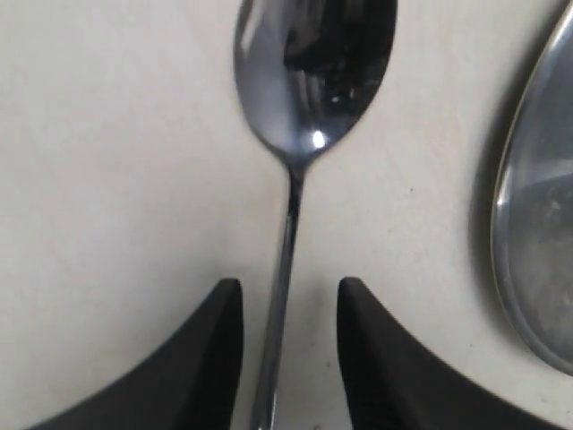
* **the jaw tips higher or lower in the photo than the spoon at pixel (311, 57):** lower
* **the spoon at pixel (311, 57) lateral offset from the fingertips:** right: 0.5cm
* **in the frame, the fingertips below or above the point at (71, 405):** above
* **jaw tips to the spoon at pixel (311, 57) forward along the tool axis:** 1.5cm
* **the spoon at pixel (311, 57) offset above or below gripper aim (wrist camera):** up: 6.5cm
